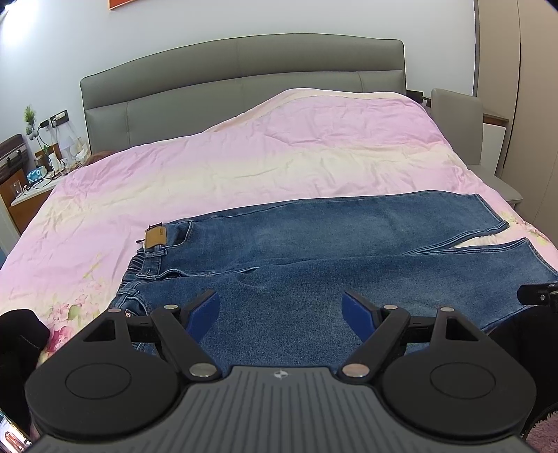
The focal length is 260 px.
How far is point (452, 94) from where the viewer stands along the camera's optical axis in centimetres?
103.0

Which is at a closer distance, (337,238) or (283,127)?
(337,238)

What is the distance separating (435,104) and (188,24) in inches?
56.56

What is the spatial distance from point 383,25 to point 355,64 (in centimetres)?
42.2

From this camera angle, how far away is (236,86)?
45.06 inches

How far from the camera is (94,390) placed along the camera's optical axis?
0.138 feet

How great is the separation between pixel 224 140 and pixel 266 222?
0.541 meters

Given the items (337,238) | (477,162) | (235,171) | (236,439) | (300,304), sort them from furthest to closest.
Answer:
(477,162) → (235,171) → (337,238) → (300,304) → (236,439)

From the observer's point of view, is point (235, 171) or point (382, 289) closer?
point (382, 289)

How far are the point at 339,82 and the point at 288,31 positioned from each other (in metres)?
0.434

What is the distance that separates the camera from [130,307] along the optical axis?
35.5 cm

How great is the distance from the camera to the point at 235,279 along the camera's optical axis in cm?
38.1

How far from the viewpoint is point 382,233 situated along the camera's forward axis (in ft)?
1.760

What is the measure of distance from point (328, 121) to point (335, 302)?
2.617 ft

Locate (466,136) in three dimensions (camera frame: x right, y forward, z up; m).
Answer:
(1.053, 1.126, 0.547)

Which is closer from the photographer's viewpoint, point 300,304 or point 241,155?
point 300,304

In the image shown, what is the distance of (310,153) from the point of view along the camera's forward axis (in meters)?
0.843

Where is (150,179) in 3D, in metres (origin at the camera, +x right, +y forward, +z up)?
(-0.434, 0.762, 0.172)

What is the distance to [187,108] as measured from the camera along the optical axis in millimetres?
1154

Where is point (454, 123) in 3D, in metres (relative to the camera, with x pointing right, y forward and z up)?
(0.937, 1.091, 0.595)

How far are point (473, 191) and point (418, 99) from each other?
3.696ft

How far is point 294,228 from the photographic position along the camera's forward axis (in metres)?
0.556

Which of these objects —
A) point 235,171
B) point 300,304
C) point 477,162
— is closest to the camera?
point 300,304
